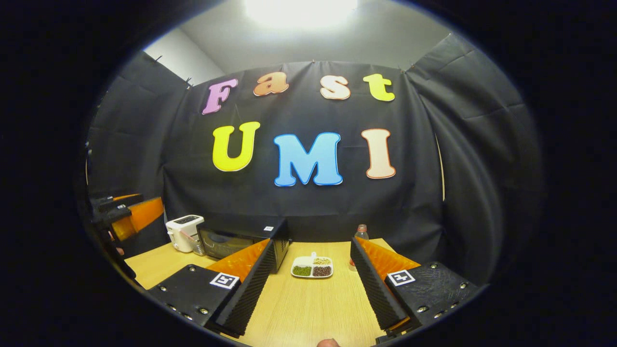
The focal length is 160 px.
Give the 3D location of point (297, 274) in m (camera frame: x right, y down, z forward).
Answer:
(-0.043, 0.392, 0.444)

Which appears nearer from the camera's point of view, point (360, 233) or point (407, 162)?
point (360, 233)

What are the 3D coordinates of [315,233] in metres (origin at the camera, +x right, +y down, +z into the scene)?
(0.028, 0.322, 0.720)

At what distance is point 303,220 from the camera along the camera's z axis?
728mm

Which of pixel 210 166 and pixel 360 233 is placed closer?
pixel 360 233

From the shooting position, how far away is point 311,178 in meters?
0.745

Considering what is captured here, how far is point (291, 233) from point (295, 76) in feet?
3.601

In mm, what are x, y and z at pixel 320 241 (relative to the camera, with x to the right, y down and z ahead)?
(53, 369, 718)

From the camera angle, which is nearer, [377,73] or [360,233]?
[360,233]

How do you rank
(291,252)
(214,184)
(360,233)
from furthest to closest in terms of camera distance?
(214,184) > (291,252) > (360,233)

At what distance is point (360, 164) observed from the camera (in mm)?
737

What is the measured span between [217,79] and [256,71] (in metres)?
0.348

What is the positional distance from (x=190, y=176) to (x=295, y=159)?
27.15 inches

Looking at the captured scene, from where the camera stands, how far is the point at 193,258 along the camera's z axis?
1.441 ft

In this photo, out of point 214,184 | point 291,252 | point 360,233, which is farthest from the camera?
point 214,184

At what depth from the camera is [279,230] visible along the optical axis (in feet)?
1.746

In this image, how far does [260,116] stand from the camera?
80.5 centimetres

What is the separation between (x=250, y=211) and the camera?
75.2 cm

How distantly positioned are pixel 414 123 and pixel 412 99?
8.99 inches

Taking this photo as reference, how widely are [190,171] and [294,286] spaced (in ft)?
3.010

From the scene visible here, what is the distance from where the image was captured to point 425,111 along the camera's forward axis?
71.7cm

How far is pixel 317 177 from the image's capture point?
2.398 ft

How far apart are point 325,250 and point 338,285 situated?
26.4 centimetres
